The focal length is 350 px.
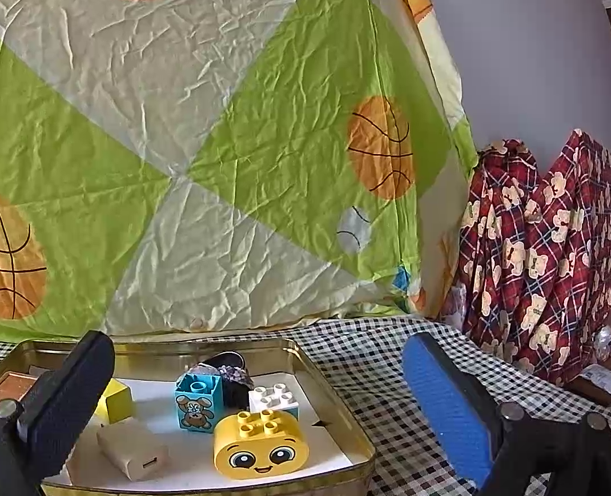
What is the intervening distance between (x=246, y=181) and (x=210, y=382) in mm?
248

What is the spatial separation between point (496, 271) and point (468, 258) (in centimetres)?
6.8

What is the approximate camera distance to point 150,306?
0.390 meters

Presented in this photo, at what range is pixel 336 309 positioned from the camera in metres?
0.515

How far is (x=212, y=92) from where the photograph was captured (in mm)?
387

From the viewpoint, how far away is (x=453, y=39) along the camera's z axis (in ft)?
1.897

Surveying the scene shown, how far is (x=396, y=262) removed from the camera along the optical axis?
0.546m

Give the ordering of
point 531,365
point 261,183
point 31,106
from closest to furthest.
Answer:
point 31,106
point 261,183
point 531,365

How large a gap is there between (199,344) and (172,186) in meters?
0.183

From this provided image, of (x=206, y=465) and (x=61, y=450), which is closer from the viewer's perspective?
(x=61, y=450)

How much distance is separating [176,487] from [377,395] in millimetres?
209

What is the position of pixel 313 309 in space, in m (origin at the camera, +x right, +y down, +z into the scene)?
(0.012, 0.087, 0.494)

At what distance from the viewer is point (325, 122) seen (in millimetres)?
468

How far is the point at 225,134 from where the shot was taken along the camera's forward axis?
0.403 meters

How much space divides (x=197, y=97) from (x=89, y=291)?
26.5cm

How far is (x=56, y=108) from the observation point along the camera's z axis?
29.8cm

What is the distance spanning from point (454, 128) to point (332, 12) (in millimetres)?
323

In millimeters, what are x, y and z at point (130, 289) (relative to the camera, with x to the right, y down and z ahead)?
(-203, 50, 373)

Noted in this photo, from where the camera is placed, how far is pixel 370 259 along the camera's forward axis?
528 millimetres

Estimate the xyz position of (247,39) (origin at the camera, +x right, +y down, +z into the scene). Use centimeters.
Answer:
(-6.9, -27.4, 39.8)

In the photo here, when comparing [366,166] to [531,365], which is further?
[531,365]

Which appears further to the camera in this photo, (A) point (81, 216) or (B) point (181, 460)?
(A) point (81, 216)

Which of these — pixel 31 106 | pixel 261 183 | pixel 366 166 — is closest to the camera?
pixel 31 106
